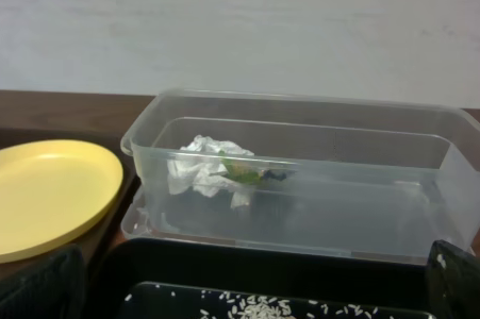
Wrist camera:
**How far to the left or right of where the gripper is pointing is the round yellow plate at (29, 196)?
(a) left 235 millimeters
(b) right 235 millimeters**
(a) left 235 millimeters

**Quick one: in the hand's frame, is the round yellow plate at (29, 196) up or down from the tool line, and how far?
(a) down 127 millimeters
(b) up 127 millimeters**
(a) down 127 millimeters

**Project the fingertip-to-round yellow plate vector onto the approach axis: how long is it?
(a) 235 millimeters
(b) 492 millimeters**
(a) 235 millimeters

